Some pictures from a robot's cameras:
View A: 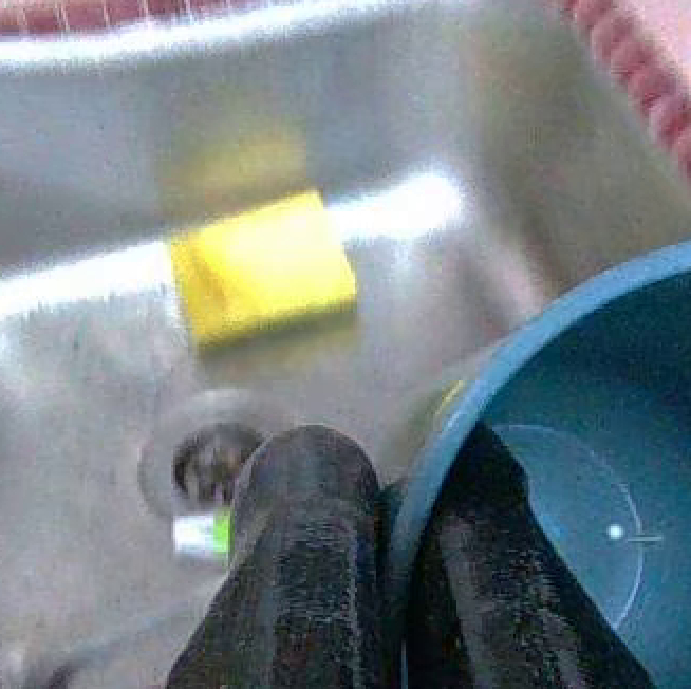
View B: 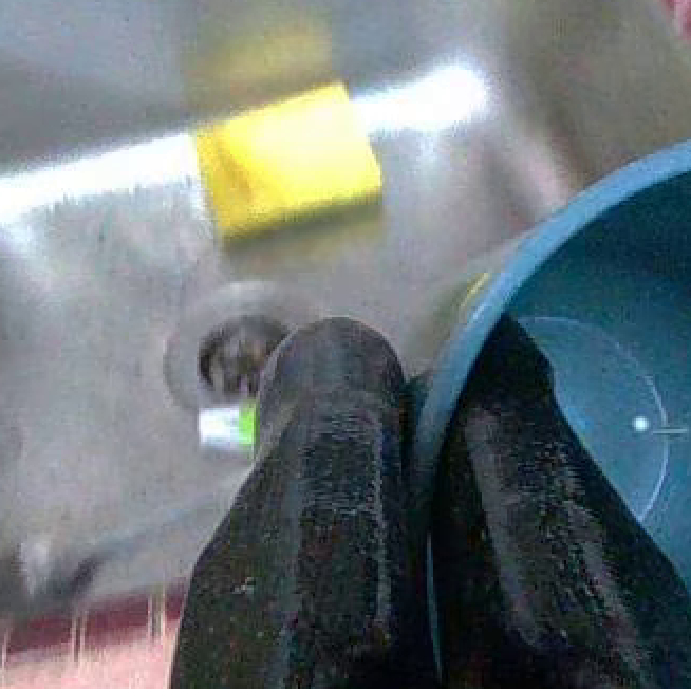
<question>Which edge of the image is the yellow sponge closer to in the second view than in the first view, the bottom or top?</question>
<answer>top</answer>
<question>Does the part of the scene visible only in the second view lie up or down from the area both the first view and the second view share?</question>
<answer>down</answer>
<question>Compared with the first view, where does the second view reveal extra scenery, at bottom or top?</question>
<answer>bottom</answer>
